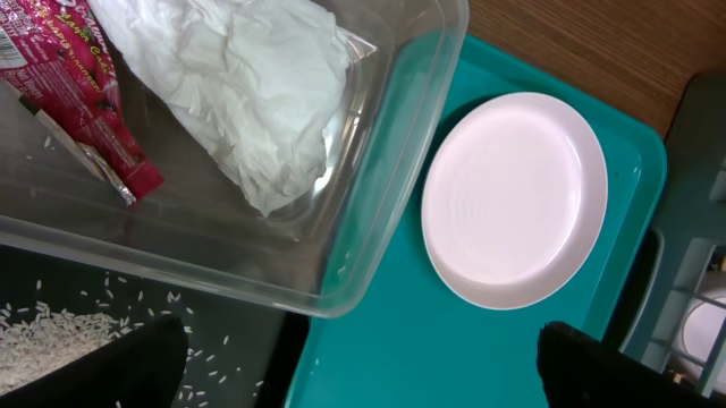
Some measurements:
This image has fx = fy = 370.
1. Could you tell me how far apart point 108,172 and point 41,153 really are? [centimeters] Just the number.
6.6
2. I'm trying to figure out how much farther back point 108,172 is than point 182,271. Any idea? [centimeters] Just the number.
2.9
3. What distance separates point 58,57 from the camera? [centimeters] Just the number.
19.2
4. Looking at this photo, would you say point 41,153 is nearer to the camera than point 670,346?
yes
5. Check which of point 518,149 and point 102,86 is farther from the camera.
point 518,149
